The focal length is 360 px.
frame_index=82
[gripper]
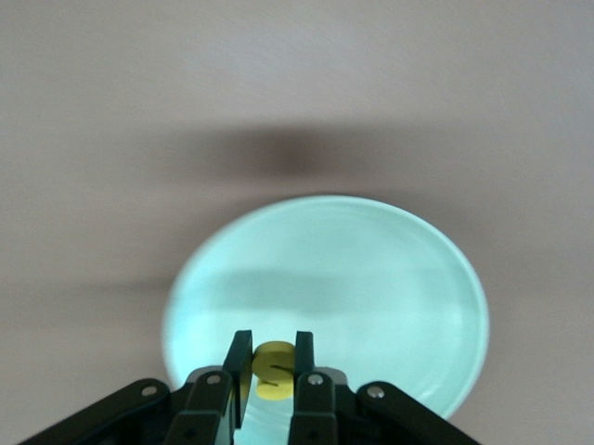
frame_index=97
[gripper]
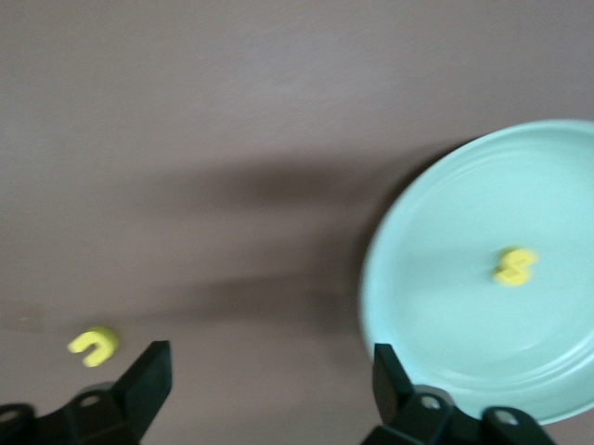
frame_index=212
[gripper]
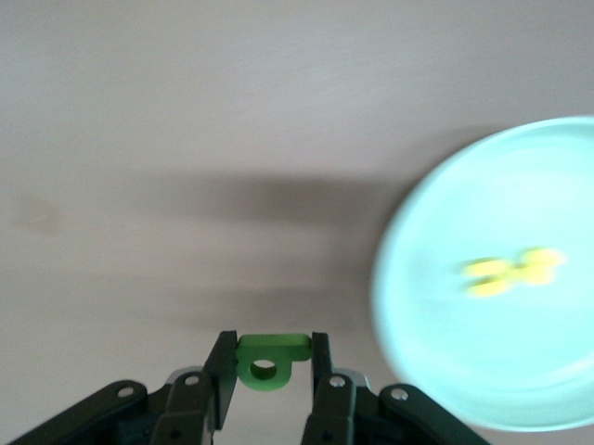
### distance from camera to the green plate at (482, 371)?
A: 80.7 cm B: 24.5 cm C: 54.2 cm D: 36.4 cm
B

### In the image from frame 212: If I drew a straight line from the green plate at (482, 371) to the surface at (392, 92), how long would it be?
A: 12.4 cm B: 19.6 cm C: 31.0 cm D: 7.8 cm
B

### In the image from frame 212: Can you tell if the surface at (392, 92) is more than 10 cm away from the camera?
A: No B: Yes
B

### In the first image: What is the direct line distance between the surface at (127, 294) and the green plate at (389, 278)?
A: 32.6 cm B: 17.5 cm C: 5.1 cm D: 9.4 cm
B

